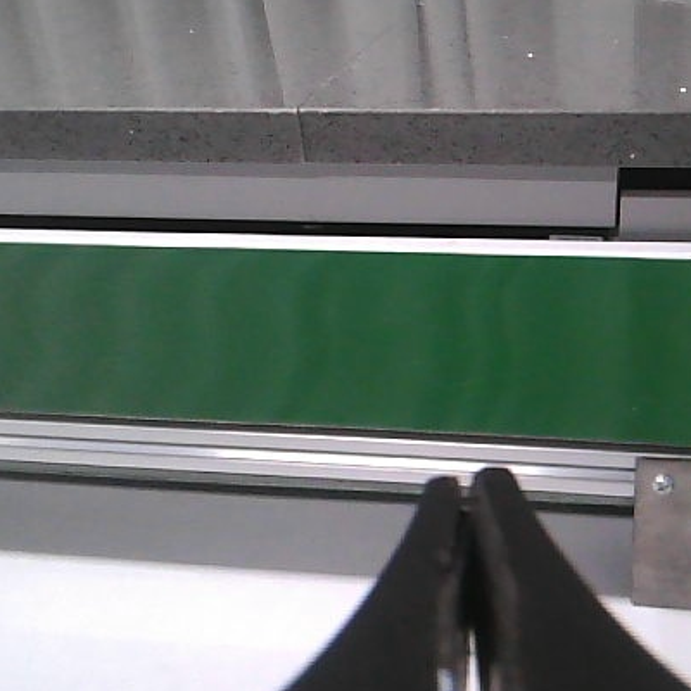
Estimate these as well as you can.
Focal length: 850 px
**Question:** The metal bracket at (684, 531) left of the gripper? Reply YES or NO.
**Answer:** NO

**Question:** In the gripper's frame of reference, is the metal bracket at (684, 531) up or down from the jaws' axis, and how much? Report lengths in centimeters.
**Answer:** It's 10.8 centimeters down.

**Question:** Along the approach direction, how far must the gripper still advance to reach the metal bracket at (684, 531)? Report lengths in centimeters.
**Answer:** Still 15.5 centimeters.

